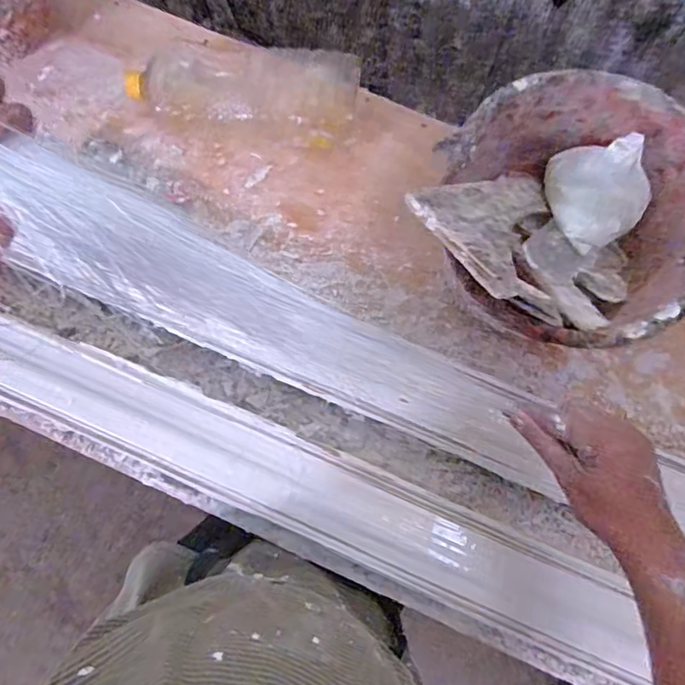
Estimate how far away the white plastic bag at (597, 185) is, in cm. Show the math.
Opposite edges: (549, 209), (650, 182)
Physical size ≈ 10.8 cm
Apparent size = √((650 - 549)² + (209 - 182)²) = 105 px
Focal length ≈ 540 px
Depth = focal length × physical size / apparent size = 540 × 10.8 / 105 = 55.5 cm
